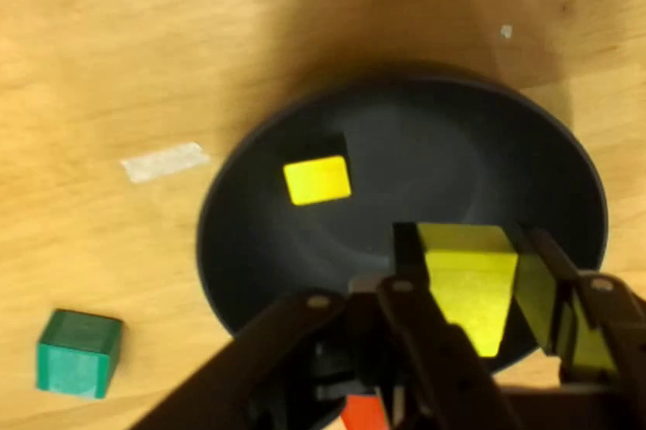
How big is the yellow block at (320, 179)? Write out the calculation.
Actual size: about 2.8 cm
Edge pixels: (287, 186), (348, 175)
Size in pixels = sqrt((348 - 287)^2 + (186 - 175)^2) = 62 px
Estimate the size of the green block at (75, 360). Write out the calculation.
Actual size: about 4.6 cm
Edge pixels: (70, 393), (84, 314)
Size in pixels = sqrt((84 - 70)^2 + (393 - 314)^2) = 80 px
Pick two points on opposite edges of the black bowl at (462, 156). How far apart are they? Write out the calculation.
Actual size: about 15.1 cm
Edge pixels: (199, 222), (586, 153)
Size in pixels = sqrt((586 - 199)^2 + (222 - 153)^2) = 393 px
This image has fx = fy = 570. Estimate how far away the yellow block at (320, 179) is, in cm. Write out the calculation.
Distance from the camera = focal length * actual size / size in pixels = 570 * 2.8 / 62 = 25.7 cm
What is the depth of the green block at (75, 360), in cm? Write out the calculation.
Distance from the camera = focal length * actual size / size in pixels = 570 * 4.6 / 80 = 32.8 cm
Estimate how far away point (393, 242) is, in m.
0.153
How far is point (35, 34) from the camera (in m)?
0.238
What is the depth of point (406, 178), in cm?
28.7
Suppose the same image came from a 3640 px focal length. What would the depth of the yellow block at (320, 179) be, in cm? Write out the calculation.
Distance from the camera = focal length * actual size / size in pixels = 3640 * 2.8 / 62 = 164.4 cm
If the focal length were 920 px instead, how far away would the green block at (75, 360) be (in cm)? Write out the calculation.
Distance from the camera = focal length * actual size / size in pixels = 920 * 4.6 / 80 = 52.9 cm
